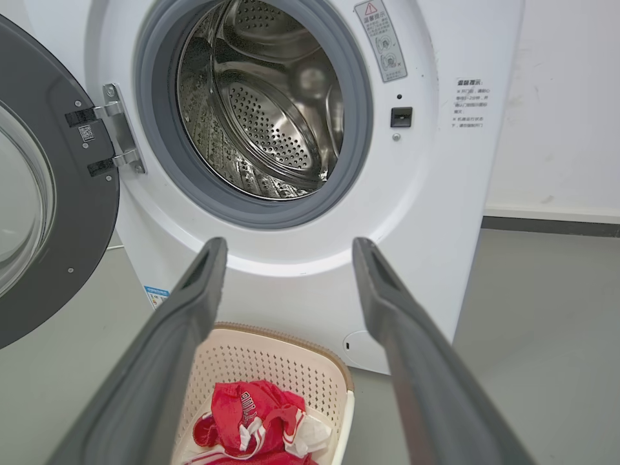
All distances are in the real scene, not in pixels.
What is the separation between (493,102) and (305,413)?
530 millimetres

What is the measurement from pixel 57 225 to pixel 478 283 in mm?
881

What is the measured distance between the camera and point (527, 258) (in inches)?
34.91

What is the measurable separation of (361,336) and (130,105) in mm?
525

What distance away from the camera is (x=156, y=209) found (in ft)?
1.79

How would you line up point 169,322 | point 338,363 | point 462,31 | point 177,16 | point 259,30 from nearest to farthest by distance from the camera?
point 169,322 < point 462,31 < point 177,16 < point 338,363 < point 259,30

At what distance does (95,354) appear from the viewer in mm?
704

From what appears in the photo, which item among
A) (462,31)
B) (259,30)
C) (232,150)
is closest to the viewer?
(462,31)

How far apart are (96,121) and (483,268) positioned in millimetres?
914

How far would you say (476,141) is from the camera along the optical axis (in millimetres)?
342

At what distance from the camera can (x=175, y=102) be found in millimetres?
488

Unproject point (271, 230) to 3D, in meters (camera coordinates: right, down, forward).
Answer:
(-0.063, -0.004, 0.506)

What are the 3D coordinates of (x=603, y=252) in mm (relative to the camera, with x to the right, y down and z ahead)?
(784, 53, 885)

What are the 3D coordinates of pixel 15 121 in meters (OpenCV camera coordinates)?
(-0.361, -0.136, 0.350)

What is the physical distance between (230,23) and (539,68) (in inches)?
28.87

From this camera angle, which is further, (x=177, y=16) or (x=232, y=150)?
(x=232, y=150)

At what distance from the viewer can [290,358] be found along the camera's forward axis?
54.5cm

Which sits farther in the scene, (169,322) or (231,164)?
(231,164)

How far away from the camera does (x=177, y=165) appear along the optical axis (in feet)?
1.64

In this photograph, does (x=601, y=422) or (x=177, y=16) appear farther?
(x=601, y=422)

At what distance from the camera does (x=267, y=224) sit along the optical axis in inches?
19.73

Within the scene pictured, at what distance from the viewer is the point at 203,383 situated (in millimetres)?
561

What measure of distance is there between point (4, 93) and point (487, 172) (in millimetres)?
564
